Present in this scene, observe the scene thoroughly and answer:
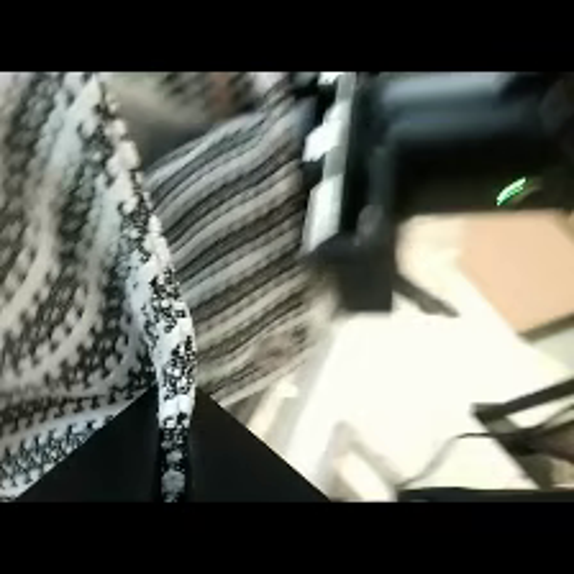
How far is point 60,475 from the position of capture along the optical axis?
108 mm

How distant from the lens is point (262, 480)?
107 mm

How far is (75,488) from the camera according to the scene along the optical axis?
103 mm
